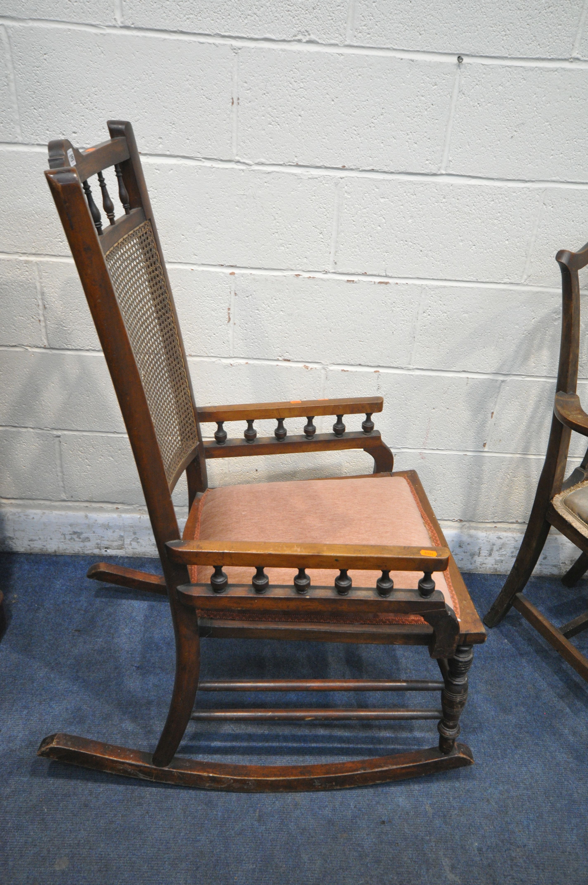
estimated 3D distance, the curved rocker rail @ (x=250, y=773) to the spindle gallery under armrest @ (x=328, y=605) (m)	0.39
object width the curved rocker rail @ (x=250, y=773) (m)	0.04
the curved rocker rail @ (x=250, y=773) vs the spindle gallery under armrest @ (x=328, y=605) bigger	curved rocker rail
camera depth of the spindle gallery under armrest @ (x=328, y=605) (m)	1.23
